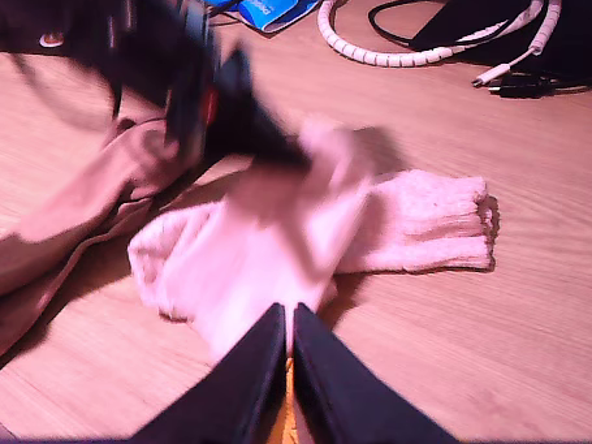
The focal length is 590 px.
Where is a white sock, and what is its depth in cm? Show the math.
Pixel: (246, 259)
Edge pixels: (135, 285), (446, 177)
Span in pixels = sqrt((446 - 135)^2 + (285 - 177)^2) = 329 px
Real span: about 22.0 cm
Depth = focal length * real span / span in pixels = 590 * 22.0 / 329 = 39.5 cm
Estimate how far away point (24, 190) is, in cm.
51.1
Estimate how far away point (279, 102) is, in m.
0.536
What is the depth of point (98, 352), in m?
0.375
